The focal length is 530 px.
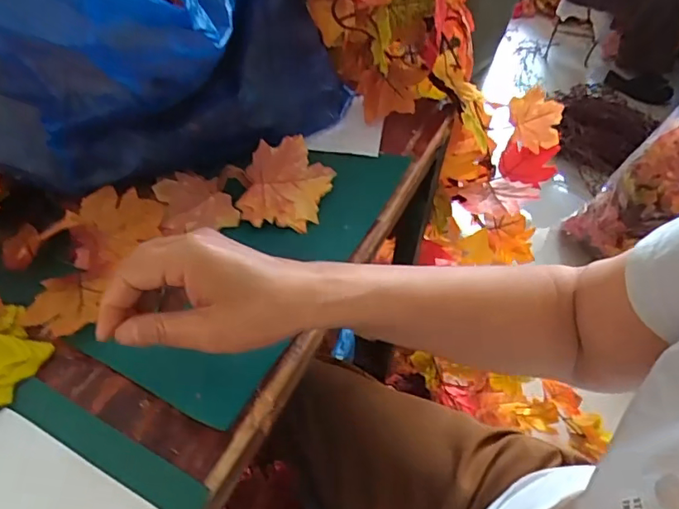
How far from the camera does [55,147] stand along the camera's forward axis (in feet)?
1.260

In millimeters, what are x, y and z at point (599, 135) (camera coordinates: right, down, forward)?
(847, -395, 1793)

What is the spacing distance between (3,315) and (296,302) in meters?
0.230

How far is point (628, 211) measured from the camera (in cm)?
139.6

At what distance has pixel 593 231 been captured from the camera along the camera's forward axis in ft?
4.601

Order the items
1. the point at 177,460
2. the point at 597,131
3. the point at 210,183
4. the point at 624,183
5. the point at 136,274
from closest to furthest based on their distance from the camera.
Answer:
the point at 136,274 < the point at 177,460 < the point at 210,183 < the point at 624,183 < the point at 597,131

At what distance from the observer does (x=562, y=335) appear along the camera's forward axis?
1.253ft

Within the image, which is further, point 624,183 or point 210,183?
point 624,183

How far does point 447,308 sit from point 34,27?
1.078 ft

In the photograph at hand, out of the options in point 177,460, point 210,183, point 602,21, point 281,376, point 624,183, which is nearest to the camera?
point 177,460

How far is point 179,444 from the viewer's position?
1.076ft

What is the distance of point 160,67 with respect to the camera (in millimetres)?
358

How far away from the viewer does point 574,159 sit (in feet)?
5.700

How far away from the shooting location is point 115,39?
1.063 ft

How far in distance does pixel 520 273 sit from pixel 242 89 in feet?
0.896

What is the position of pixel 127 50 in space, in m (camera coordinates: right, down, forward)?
(-0.141, -0.135, 0.335)

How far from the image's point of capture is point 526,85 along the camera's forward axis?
221.3 cm

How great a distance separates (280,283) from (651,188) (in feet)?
4.168

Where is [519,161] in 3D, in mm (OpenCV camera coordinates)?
(257, -135, 776)

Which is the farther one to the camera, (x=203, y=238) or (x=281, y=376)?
(x=281, y=376)

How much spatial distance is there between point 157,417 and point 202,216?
0.183m

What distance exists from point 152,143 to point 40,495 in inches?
10.80

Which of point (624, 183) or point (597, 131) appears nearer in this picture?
point (624, 183)
